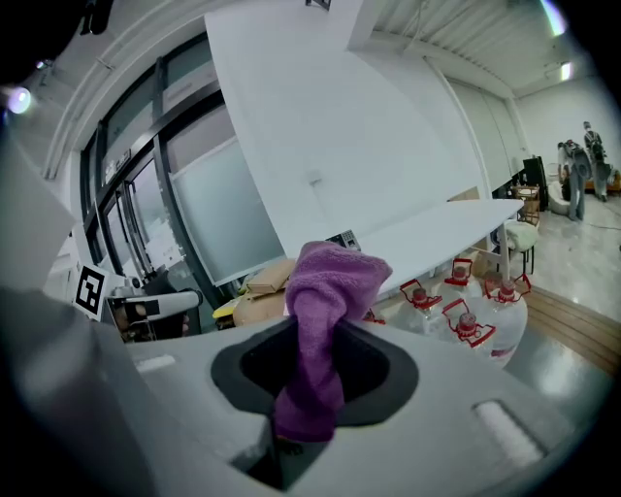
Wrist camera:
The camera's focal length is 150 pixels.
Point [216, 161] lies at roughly four feet from the camera.
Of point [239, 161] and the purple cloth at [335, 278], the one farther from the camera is point [239, 161].
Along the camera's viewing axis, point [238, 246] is four feet out.
